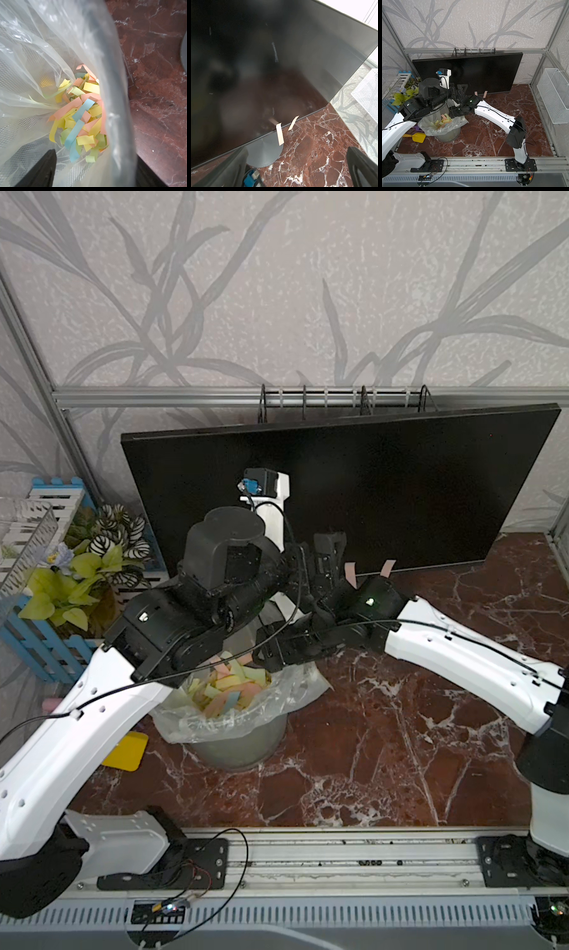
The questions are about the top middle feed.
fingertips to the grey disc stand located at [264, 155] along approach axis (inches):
9
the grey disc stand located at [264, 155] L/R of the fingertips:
left
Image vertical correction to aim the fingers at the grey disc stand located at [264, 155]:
down
